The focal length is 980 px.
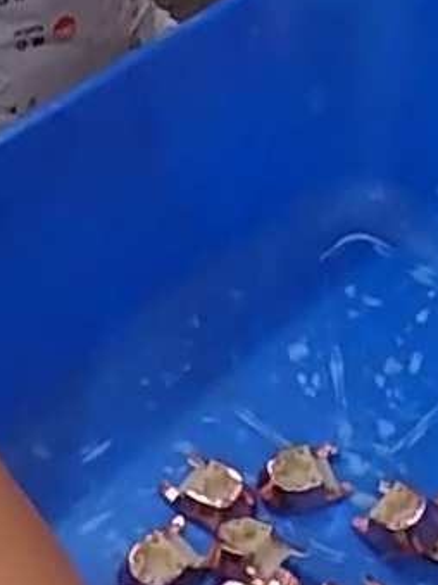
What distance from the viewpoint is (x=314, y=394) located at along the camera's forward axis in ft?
2.18

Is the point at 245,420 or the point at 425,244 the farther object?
the point at 425,244

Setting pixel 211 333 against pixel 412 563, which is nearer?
pixel 412 563

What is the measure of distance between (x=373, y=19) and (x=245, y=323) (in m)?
0.24

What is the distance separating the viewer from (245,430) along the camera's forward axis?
0.65 meters

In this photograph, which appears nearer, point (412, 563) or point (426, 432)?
point (412, 563)

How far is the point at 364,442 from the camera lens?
63.6cm

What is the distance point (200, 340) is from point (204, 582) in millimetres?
182

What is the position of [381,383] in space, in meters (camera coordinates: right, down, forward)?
(0.110, 0.062, 0.666)

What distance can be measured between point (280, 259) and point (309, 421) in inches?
5.50

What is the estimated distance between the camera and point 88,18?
135.7 centimetres

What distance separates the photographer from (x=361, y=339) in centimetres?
68.9

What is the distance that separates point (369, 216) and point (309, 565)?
0.29 m

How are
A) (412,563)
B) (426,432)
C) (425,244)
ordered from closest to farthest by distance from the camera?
(412,563) → (426,432) → (425,244)

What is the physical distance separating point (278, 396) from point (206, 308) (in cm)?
8.5

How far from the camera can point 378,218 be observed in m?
0.76

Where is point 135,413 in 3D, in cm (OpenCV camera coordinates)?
(-5.6, 8.1, 65.8)

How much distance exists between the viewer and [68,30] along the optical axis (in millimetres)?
1344

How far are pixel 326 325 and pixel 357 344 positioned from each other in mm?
26

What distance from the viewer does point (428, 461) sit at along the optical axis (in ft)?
2.05

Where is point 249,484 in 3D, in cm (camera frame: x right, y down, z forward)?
(1.9, 11.9, 61.2)

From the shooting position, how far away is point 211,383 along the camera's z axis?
0.68 metres

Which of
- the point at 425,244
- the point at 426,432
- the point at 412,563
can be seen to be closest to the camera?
the point at 412,563
